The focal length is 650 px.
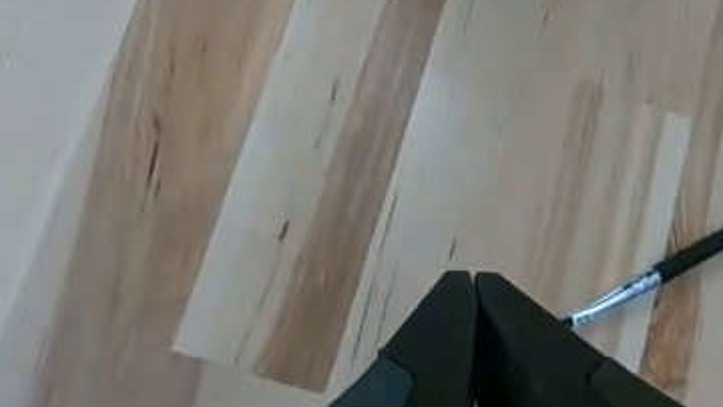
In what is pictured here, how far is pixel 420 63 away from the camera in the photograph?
0.199 meters

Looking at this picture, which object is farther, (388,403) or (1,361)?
(1,361)

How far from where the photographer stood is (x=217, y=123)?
19.5 cm

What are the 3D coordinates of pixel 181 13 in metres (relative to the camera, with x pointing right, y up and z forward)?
(-0.053, 0.057, 0.199)

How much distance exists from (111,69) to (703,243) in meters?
0.185

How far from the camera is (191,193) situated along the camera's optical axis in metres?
0.191

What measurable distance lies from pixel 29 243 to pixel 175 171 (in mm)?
44

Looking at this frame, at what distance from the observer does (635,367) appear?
18.7cm

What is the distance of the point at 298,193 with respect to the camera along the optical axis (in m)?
0.192

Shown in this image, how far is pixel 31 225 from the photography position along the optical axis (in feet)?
0.619

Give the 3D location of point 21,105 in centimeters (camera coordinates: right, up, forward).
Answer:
(-9.6, 2.8, 19.4)

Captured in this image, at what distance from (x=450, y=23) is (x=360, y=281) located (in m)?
0.085

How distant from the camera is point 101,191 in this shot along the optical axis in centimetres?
19.1

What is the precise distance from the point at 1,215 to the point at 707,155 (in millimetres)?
210

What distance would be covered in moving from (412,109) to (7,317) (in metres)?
0.127

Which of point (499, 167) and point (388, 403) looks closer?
point (388, 403)

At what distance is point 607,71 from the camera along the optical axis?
0.200 m

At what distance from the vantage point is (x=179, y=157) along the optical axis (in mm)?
193

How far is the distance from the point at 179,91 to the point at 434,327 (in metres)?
0.139

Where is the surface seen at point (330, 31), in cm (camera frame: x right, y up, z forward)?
(-0.9, 5.3, 20.0)
